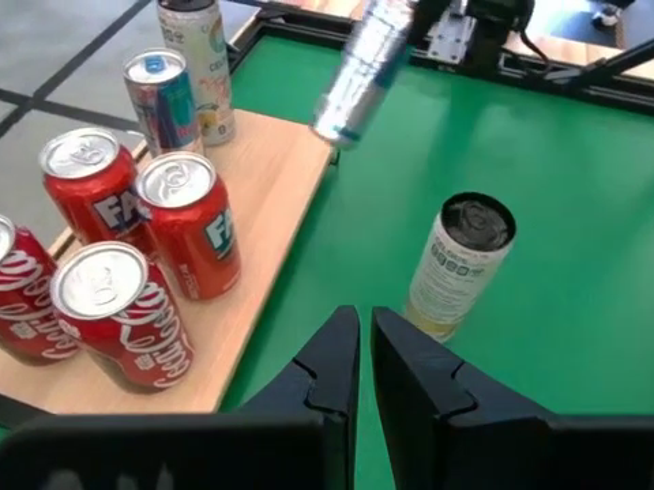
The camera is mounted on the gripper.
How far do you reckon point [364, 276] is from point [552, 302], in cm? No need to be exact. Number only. 20
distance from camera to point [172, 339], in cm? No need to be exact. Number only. 29
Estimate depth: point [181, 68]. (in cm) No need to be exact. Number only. 36
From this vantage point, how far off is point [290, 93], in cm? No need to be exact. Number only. 66
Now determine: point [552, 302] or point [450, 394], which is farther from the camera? point [552, 302]
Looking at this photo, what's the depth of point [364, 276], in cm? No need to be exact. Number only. 47
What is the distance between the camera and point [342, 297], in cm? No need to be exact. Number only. 45
